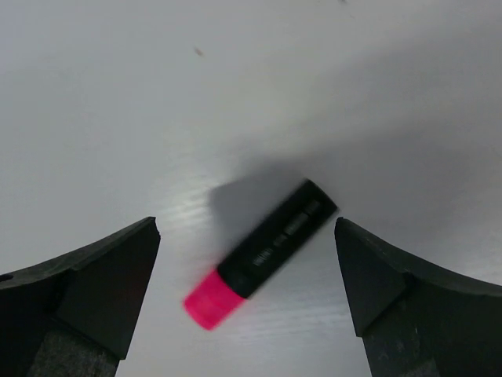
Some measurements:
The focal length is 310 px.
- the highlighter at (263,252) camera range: 166 millimeters
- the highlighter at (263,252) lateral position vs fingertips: 9 millimeters to the right
